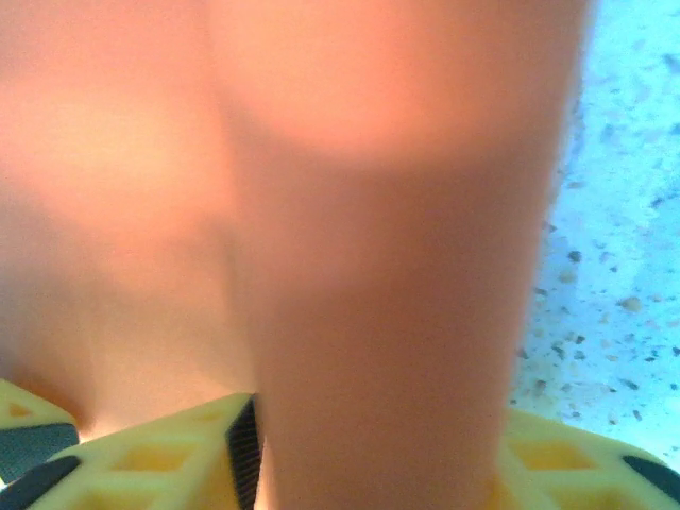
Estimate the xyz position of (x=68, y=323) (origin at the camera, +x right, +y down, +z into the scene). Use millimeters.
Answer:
(-73, 17, 110)

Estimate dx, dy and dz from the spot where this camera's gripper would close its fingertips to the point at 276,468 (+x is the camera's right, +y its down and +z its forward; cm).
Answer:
(-1.6, 1.4, 0.3)

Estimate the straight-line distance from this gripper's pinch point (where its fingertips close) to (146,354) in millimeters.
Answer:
54

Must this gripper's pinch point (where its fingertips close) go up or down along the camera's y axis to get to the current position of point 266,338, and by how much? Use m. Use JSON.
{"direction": "up", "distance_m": 0.017}

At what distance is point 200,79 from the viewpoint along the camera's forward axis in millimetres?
78

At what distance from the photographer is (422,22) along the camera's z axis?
0.212 ft

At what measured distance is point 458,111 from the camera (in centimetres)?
6.7

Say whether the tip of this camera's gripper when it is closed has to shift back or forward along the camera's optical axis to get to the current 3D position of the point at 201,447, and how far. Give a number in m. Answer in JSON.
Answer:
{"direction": "back", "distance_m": 0.027}

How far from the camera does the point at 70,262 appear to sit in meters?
0.102

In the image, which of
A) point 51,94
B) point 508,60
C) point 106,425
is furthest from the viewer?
point 106,425

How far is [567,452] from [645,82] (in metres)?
0.061

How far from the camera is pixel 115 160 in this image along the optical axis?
0.089 metres

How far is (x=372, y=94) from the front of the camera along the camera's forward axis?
69 millimetres

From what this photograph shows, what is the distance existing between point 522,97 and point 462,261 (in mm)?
29

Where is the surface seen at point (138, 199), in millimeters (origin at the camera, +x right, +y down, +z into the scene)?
(-45, -13, 91)

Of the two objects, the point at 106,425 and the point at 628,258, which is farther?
the point at 106,425

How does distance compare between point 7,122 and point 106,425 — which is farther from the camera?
point 106,425

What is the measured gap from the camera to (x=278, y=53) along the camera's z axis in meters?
0.072

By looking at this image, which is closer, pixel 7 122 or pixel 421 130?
pixel 421 130

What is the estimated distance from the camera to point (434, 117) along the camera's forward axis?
0.068 m

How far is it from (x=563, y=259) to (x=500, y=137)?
27 mm

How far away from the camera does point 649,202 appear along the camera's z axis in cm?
7.1

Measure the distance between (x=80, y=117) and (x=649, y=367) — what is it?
126 millimetres

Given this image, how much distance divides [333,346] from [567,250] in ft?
0.157

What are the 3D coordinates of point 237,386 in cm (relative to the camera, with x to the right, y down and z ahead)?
(-2.6, 3.1, 10.3)

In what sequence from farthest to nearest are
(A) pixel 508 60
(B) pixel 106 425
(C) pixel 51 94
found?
(B) pixel 106 425 > (C) pixel 51 94 > (A) pixel 508 60

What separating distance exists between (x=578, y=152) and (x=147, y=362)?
0.108 meters
